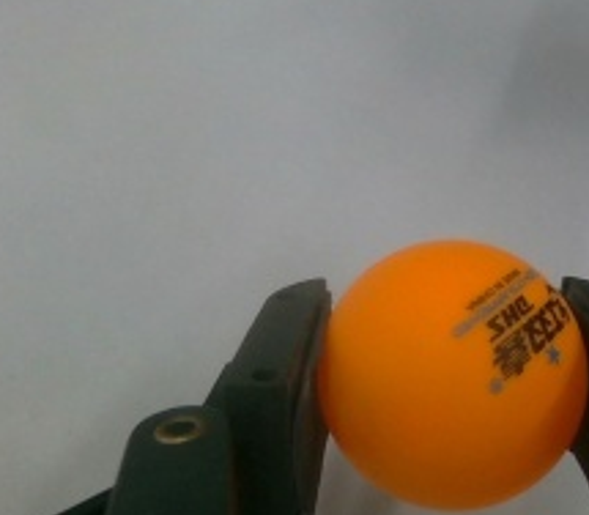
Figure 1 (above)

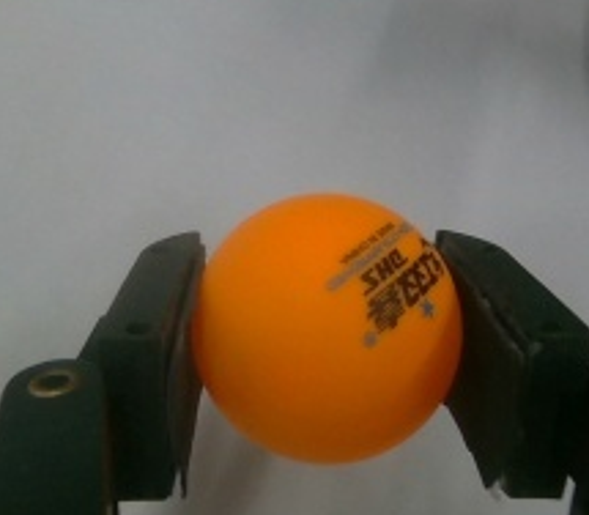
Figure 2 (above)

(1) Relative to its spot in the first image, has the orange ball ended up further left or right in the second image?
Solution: Left
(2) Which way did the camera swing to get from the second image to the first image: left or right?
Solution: Left
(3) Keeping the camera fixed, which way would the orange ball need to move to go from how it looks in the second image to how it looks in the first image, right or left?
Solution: Right
